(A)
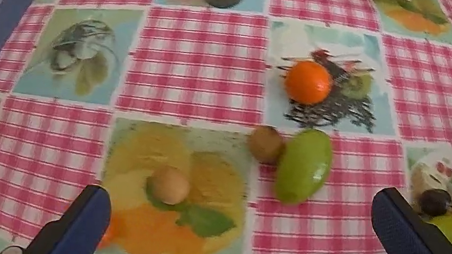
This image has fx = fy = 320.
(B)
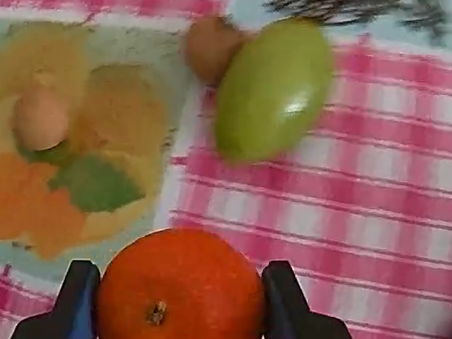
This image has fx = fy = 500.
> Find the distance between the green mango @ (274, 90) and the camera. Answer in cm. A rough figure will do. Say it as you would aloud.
sixteen centimetres
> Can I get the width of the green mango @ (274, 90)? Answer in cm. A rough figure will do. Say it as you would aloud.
four centimetres
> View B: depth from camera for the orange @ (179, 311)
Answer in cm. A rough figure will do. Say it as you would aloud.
ten centimetres
